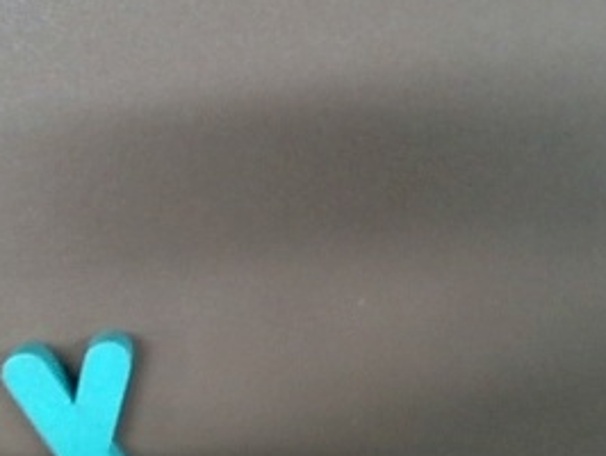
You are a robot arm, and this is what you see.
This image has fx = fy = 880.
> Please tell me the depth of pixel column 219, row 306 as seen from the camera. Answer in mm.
Roughly 165 millimetres from the viewpoint.
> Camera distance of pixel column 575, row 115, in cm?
16.7 centimetres or so.
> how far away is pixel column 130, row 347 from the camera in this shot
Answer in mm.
164 millimetres from the camera.
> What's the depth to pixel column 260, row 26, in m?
0.157 metres.
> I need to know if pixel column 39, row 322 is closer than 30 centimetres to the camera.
yes
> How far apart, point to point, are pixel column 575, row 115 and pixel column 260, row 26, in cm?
Best guess: 5.9 centimetres.
